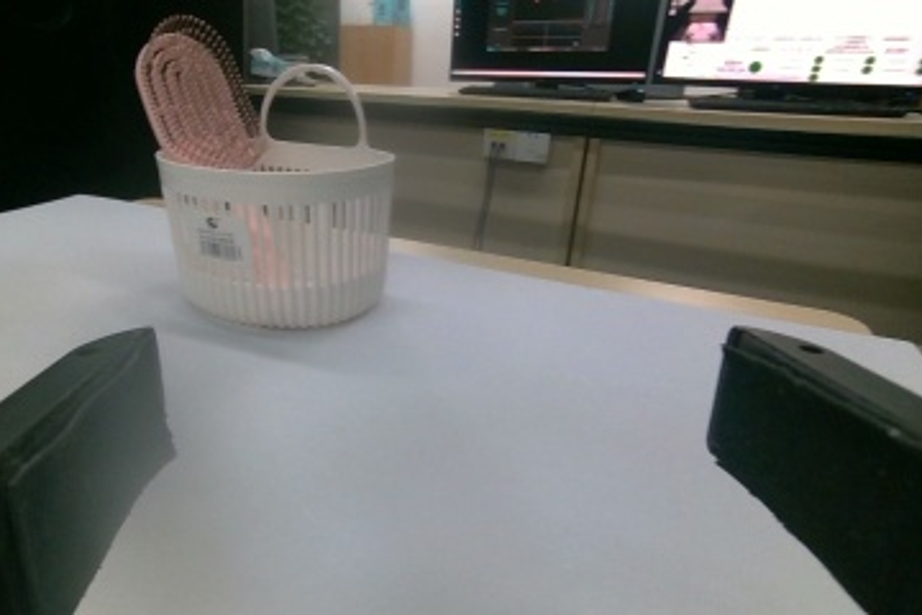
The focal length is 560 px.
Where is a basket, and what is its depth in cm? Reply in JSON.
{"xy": [283, 224], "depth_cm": 32.1}
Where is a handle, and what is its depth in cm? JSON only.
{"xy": [298, 70], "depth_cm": 39.4}
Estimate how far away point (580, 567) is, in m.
0.194
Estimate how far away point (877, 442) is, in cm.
6.1
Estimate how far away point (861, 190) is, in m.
1.213
